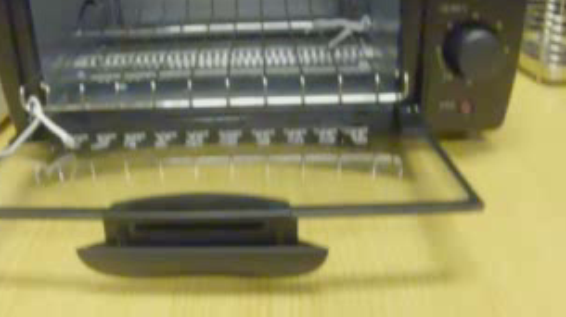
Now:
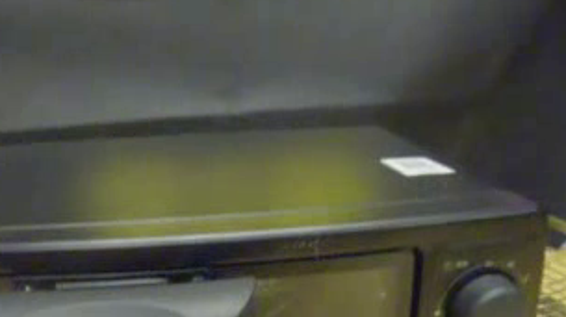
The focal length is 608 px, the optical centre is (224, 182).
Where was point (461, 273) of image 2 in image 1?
out of view
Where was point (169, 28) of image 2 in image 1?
out of view
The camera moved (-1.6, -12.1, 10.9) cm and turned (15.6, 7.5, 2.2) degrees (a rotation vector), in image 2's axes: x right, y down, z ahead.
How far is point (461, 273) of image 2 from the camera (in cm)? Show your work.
Match in image 1: out of view, so can't triangulate
Depth by eye: about 22.9 cm
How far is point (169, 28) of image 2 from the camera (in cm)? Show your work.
Match in image 1: out of view, so can't triangulate
Depth by eye: about 62.2 cm
